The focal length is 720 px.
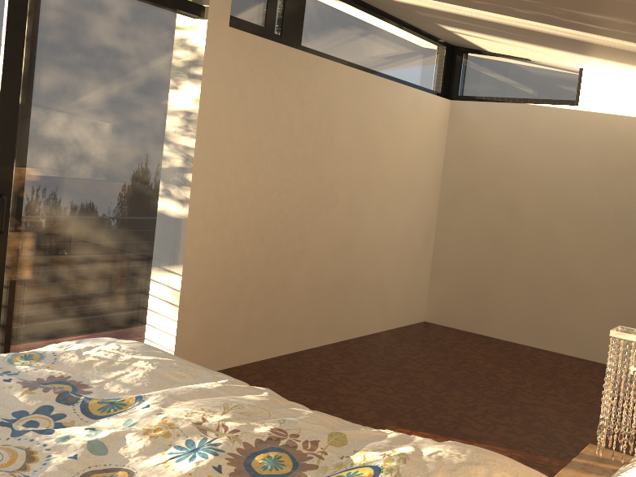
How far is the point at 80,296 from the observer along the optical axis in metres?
3.50

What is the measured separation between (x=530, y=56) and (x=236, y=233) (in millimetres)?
3012

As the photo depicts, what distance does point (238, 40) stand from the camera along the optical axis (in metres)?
4.03

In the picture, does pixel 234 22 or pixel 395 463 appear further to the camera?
pixel 234 22

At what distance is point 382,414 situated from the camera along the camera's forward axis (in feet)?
12.5

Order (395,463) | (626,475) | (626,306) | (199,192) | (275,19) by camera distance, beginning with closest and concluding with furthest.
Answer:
(626,475) < (395,463) < (199,192) < (275,19) < (626,306)

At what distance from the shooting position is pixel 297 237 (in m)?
4.74

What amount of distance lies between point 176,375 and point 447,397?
242 cm

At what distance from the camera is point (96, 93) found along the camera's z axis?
339cm

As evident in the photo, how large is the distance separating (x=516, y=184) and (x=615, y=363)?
3.82 meters

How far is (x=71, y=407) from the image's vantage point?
1.89 meters

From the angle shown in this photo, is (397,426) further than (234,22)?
No

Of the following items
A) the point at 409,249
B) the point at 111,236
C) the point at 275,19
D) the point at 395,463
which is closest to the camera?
the point at 395,463

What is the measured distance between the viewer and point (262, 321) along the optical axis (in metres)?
4.58

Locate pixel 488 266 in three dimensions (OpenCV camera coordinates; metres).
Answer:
(1.45, 0.24, 6.05)

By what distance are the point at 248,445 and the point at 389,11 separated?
4268 millimetres

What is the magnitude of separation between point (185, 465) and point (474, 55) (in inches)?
210

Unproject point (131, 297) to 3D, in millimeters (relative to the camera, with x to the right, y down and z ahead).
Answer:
(-954, 298, 3746)

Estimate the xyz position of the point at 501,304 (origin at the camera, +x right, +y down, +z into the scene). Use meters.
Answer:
(1.54, 0.55, 5.99)

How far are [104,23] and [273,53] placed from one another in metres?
1.18

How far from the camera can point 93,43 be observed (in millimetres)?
3337

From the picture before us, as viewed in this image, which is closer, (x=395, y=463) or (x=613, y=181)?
(x=395, y=463)

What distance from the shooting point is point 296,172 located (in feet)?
15.2
